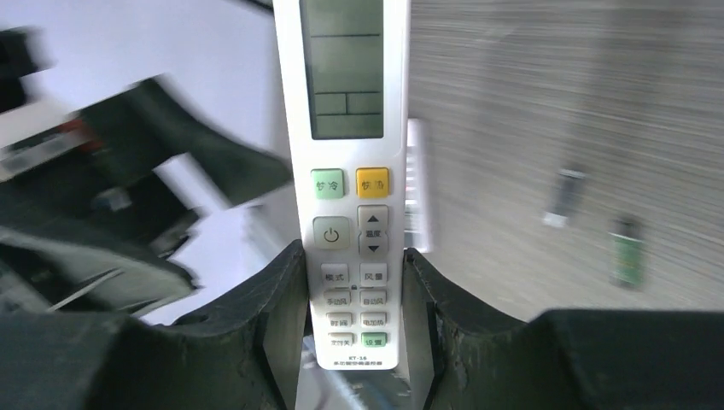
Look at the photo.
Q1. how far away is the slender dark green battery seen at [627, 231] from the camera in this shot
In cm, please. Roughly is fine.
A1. Somewhere near 23cm.

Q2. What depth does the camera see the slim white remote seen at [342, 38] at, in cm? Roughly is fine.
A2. The slim white remote seen at [342, 38] sits about 9cm away.

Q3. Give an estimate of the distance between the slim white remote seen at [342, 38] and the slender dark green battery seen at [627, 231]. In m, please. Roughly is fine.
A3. Approximately 0.23m.

